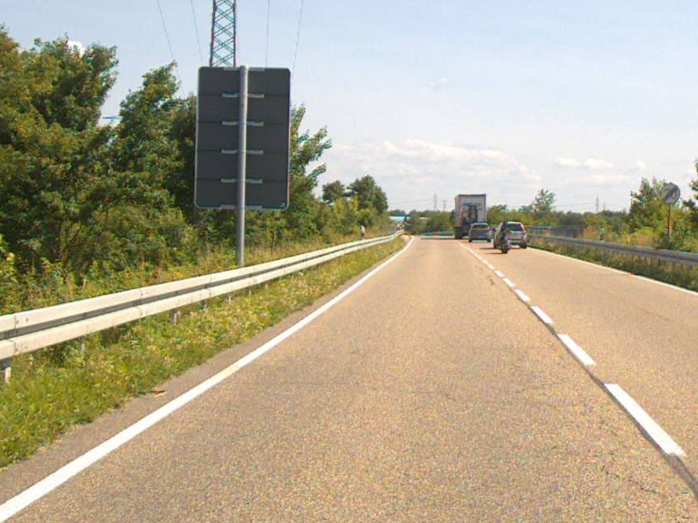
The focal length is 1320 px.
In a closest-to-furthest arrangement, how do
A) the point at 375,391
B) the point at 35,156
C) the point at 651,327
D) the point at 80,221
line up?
the point at 375,391 < the point at 651,327 < the point at 35,156 < the point at 80,221

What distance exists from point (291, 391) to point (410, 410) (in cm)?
165

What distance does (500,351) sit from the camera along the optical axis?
15.8 meters

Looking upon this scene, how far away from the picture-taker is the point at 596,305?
80.6 ft

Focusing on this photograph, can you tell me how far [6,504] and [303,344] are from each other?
947cm

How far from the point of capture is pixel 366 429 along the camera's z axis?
31.7ft

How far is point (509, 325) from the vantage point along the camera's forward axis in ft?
65.2

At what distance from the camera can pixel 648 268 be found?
3834cm

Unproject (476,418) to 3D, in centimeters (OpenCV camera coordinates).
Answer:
(99, 116, 1022)

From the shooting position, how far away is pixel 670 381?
41.9ft

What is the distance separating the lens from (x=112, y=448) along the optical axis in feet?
29.2

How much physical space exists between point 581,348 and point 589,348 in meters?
0.12

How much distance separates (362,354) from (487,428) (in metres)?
5.61

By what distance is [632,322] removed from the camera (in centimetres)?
2032

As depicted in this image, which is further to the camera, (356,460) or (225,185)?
(225,185)

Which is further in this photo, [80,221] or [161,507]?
[80,221]

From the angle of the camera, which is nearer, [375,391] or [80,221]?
[375,391]

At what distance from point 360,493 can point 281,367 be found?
647 cm

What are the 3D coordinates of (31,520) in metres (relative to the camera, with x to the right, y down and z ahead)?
(-1.58, 1.24, 6.77)

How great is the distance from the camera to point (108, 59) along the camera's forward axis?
39.5m

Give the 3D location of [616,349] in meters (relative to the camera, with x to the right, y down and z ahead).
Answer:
(3.29, 1.03, 16.09)

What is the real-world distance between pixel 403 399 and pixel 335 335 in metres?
6.70

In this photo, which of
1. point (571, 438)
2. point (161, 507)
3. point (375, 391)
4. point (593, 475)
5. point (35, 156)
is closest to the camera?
point (161, 507)
